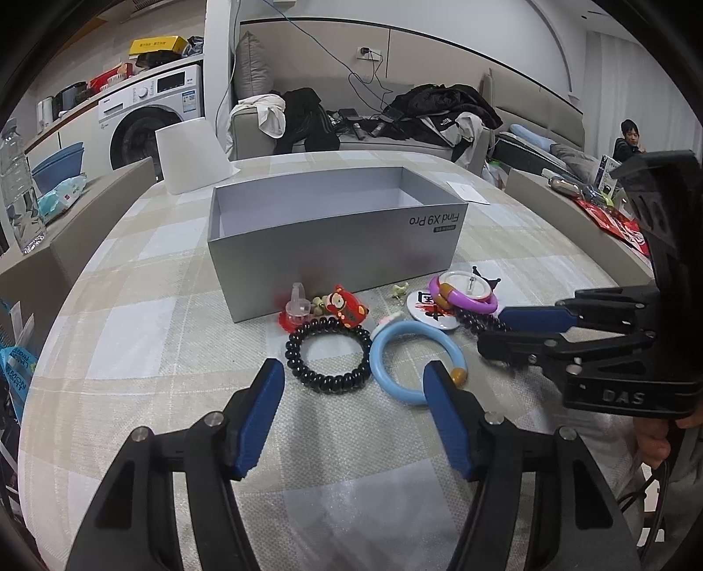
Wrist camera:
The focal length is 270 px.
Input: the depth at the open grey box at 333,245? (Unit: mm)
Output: The depth is 162 millimeters.
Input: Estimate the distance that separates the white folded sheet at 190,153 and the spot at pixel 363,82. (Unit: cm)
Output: Around 149.7 centimeters.
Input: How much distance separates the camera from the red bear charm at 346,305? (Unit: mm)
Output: The depth is 159 millimeters.
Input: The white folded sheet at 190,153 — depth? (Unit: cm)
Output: Somewhere near 32.6 centimeters.
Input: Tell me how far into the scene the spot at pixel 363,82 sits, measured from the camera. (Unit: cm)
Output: Its depth is about 127.4 centimeters.
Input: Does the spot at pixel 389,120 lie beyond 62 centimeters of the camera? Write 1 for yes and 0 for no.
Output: 1
